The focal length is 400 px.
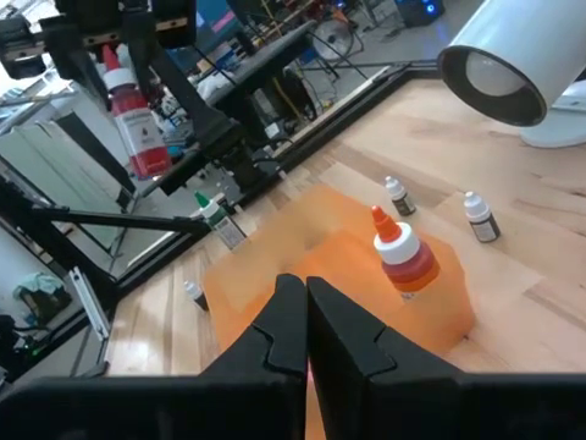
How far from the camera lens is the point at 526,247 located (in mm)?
331

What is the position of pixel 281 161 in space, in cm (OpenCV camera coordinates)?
(-2.4, -11.6, 79.4)

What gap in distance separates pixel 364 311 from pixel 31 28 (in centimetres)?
41.6

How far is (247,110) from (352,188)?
79.0 centimetres

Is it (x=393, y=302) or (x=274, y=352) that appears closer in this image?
(x=274, y=352)

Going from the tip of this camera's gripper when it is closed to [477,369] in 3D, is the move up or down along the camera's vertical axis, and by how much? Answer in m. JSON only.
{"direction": "down", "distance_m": 0.083}

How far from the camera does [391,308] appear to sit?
14.20 inches

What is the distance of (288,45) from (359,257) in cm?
107.1

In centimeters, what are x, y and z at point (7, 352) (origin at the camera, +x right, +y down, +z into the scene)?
(-56.9, 26.5, 74.4)

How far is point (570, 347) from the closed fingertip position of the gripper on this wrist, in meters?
0.232

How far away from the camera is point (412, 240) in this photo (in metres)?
0.265

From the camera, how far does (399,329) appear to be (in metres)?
0.269

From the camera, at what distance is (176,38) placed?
1.366 ft

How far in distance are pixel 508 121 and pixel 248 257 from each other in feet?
1.017

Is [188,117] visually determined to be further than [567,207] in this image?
Yes

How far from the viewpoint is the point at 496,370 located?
269 mm

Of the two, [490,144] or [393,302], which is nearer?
[393,302]

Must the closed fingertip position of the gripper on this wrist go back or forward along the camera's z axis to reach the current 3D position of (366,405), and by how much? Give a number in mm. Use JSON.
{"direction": "back", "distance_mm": 49}

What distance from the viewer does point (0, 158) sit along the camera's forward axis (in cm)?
371.6

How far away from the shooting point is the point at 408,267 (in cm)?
26.7

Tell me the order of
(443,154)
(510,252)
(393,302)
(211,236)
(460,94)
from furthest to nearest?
(211,236), (443,154), (460,94), (393,302), (510,252)

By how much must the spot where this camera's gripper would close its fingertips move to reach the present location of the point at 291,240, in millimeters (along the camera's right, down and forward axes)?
(-6, 6, 391)

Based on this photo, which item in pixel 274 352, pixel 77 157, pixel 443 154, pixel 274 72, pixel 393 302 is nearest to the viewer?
pixel 274 352

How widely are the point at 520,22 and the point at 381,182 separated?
9.75 inches

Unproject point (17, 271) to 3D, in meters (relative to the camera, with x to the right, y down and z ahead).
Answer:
(-2.651, 0.500, 3.608)

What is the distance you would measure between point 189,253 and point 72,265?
0.733ft

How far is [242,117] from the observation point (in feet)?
4.165
